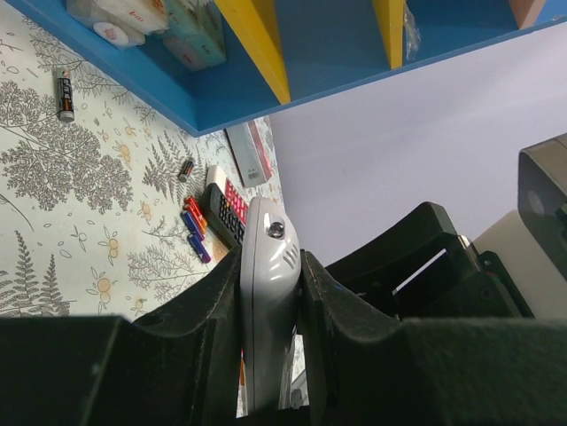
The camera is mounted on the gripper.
Q: Tell me how much farther the gripper must advance to line up with the black keyed remote.
A) 204 mm B) 441 mm
A: A
Q: how much to nudge the hand left or right for the black keyed remote
A) left: 70 mm B) right: 70 mm
A: A
